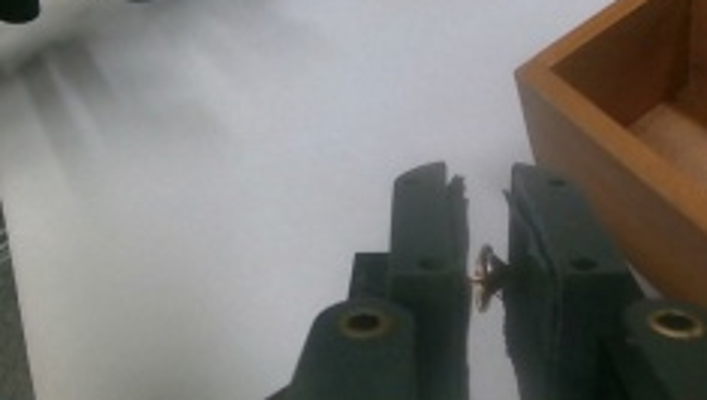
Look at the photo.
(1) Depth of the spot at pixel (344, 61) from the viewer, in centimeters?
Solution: Around 28.6 cm.
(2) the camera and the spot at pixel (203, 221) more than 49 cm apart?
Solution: No.
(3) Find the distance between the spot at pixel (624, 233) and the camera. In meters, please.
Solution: 0.173 m from the camera.
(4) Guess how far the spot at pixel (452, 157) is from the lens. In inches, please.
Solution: Looks like 9.2 in.
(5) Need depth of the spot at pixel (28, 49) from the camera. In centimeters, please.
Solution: The depth is 38.7 cm.
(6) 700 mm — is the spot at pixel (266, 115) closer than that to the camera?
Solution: Yes.
